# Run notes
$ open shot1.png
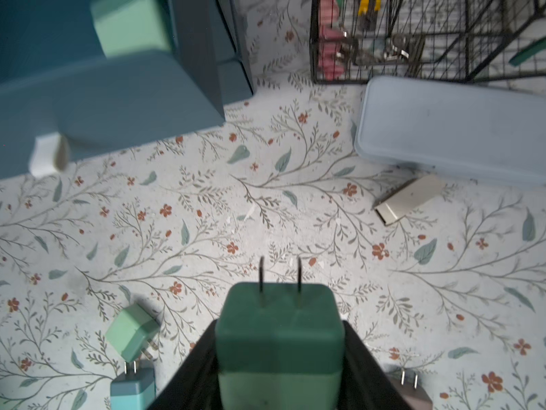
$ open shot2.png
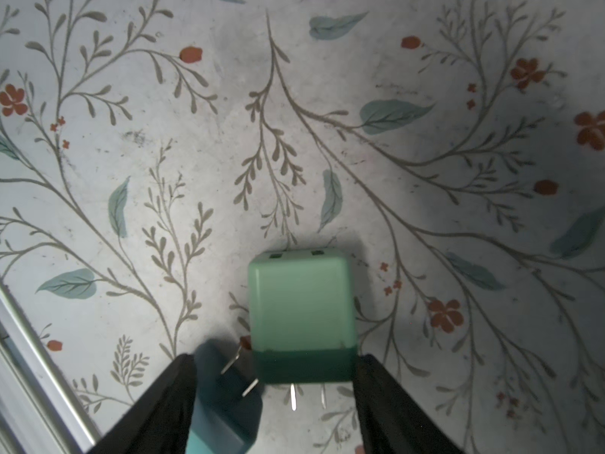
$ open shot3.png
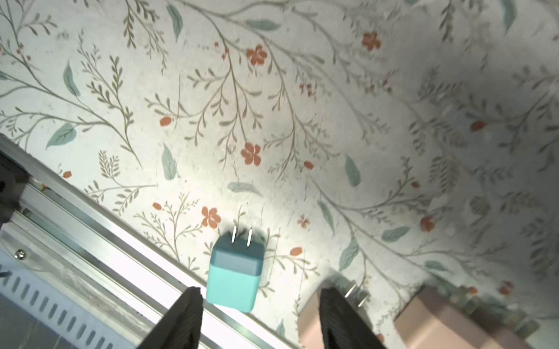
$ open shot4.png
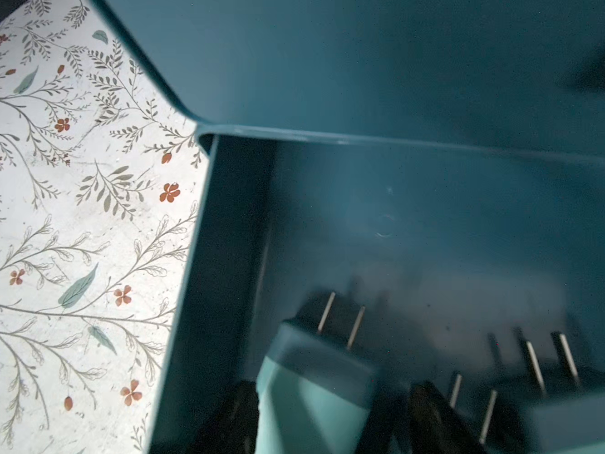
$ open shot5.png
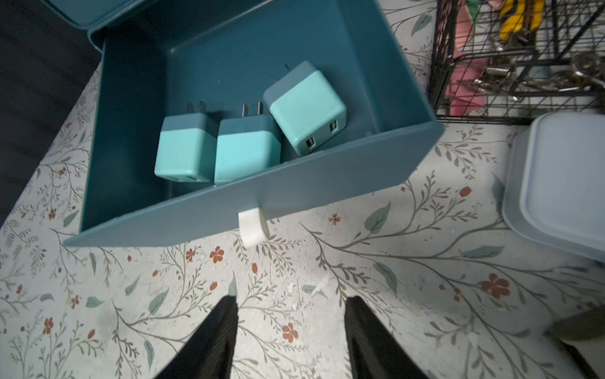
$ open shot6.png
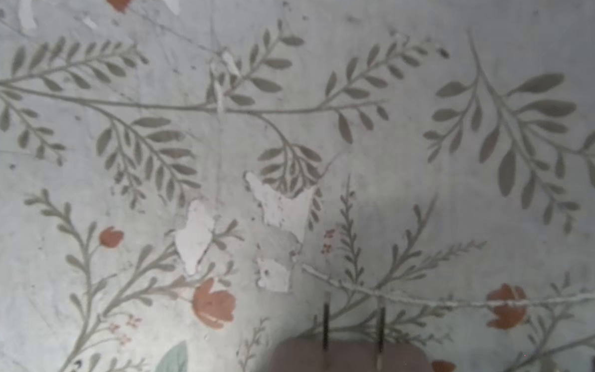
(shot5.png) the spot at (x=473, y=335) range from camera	15.3cm
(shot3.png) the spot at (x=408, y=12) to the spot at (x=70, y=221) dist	33.6cm
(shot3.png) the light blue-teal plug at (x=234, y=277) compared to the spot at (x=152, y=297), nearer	the light blue-teal plug at (x=234, y=277)
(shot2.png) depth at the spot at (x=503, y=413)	12.6cm
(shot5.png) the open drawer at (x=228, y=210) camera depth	11.6cm
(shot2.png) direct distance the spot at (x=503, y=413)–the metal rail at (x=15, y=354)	24.4cm
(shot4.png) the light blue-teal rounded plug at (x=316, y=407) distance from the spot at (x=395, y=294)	5.5cm
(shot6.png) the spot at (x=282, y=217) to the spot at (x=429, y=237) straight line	4.0cm
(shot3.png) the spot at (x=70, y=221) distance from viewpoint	19.0cm
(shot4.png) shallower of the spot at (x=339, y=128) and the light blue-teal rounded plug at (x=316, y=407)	the spot at (x=339, y=128)
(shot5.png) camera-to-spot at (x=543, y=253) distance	15.6cm
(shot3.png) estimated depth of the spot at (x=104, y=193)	18.7cm
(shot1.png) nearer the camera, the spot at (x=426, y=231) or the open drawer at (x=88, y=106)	the open drawer at (x=88, y=106)
